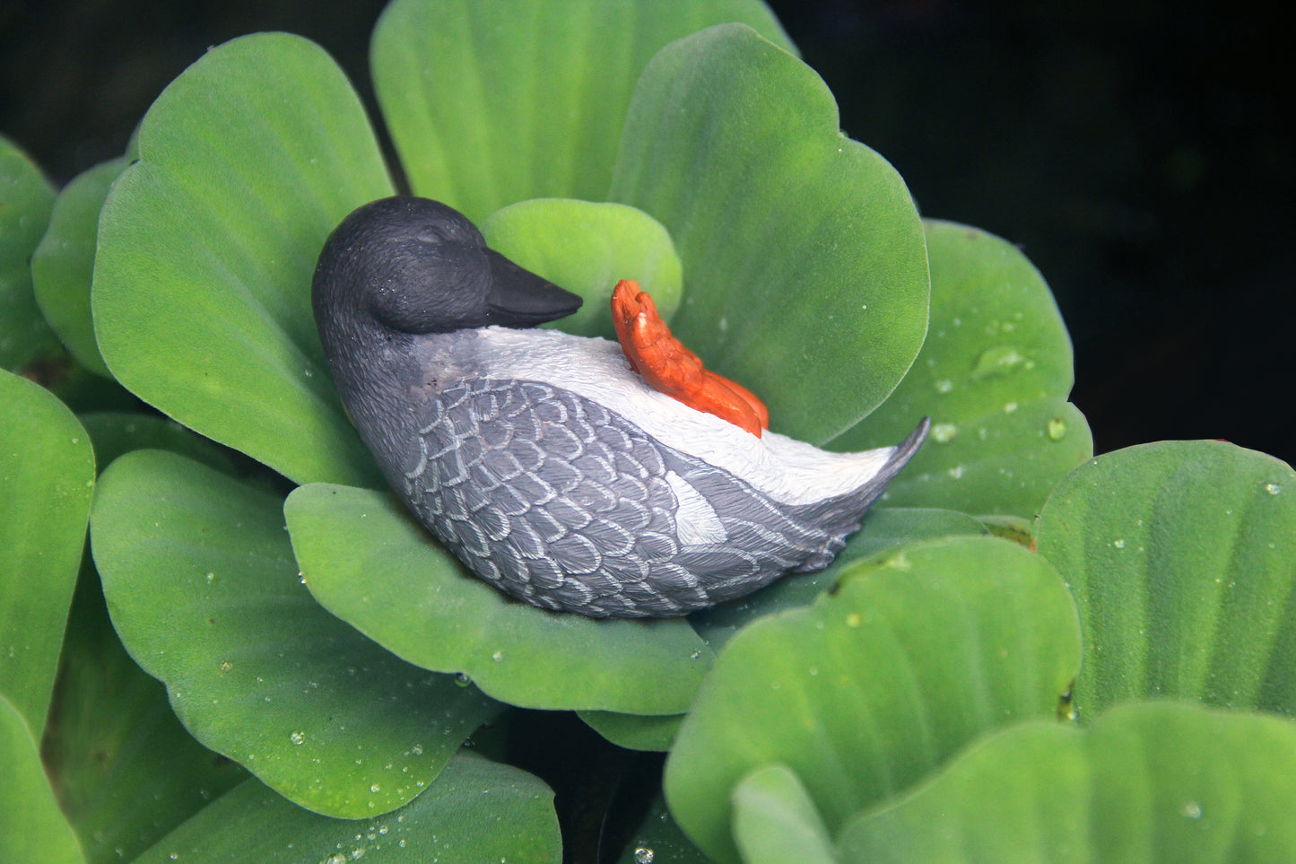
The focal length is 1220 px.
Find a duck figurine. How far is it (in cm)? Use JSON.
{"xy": [567, 430], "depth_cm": 18.1}
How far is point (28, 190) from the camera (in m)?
0.23
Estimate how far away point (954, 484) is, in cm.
21.7
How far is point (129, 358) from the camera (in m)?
0.18
